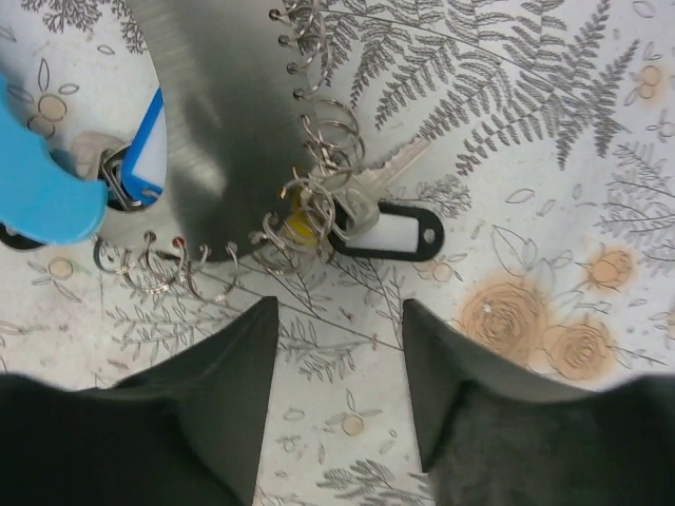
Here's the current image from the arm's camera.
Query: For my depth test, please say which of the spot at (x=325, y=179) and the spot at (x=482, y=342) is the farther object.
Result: The spot at (x=482, y=342).
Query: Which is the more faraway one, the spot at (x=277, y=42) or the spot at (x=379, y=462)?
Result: The spot at (x=379, y=462).
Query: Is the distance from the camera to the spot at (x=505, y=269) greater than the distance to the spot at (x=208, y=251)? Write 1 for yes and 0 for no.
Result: 1
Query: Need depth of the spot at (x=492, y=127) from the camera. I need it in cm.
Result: 16.6 cm.
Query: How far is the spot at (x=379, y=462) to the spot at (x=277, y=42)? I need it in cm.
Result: 17.4 cm.
